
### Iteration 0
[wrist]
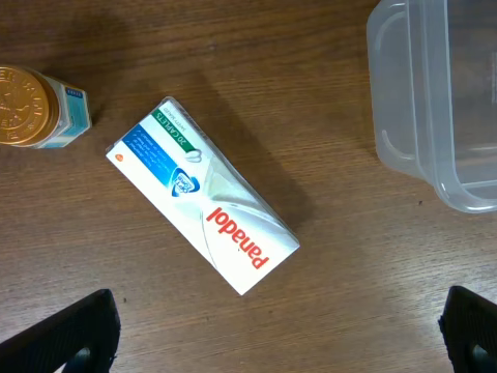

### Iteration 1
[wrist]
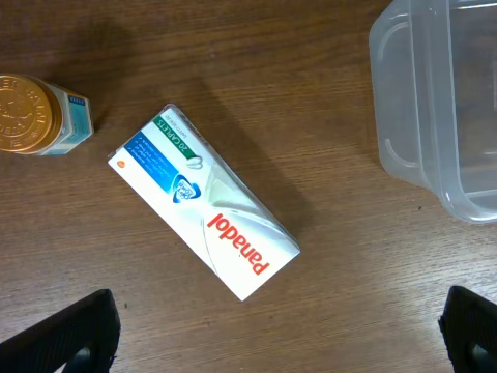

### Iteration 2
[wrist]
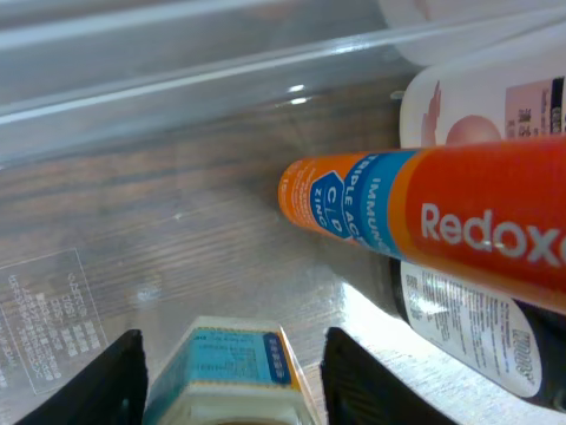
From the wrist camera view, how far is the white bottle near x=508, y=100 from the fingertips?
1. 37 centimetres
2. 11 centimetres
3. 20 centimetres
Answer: 2. 11 centimetres
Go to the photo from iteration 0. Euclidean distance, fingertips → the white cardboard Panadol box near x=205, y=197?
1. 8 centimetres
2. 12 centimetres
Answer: 2. 12 centimetres
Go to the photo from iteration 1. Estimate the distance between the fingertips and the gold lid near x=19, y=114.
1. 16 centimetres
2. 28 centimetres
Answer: 1. 16 centimetres
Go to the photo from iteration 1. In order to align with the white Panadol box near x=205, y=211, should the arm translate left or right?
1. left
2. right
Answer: 1. left
